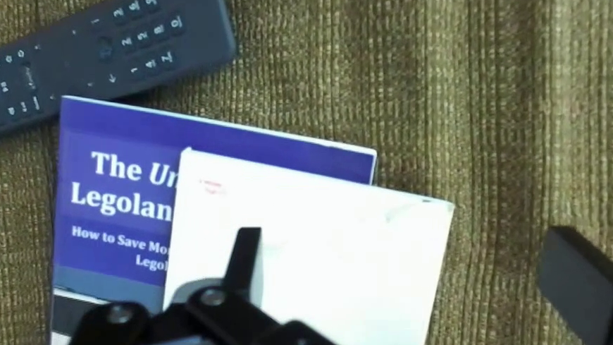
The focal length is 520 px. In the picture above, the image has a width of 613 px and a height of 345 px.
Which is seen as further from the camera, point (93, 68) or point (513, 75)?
point (93, 68)

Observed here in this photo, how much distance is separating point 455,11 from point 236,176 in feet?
0.395

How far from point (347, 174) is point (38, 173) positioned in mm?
185

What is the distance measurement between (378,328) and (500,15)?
0.144 meters

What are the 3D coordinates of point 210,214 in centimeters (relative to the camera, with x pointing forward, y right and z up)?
(24.8, -4.6, -2.0)

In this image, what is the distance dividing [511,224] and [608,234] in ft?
0.123

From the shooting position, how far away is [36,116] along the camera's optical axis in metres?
0.272

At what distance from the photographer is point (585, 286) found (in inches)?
5.29

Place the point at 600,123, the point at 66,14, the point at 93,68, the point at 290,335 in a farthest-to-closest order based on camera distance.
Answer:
1. the point at 66,14
2. the point at 93,68
3. the point at 600,123
4. the point at 290,335

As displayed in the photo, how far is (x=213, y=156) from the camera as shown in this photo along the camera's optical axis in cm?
24.5

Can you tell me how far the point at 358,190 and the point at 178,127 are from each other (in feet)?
0.297

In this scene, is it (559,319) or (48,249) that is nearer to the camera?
(559,319)

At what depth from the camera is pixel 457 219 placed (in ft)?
0.747

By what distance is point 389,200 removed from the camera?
22.7 cm

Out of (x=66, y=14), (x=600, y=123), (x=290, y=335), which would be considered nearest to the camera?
(x=290, y=335)

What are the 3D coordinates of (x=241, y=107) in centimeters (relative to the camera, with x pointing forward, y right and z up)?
(25.2, -3.2, 3.1)

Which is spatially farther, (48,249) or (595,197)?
(48,249)

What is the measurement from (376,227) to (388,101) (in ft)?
0.182

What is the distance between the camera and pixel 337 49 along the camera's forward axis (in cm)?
23.5

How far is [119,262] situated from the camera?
26.3 centimetres

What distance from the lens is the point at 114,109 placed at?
9.87 inches

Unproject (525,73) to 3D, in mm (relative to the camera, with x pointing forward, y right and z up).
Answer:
(213, 89, 40)

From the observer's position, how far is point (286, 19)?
24.0 cm
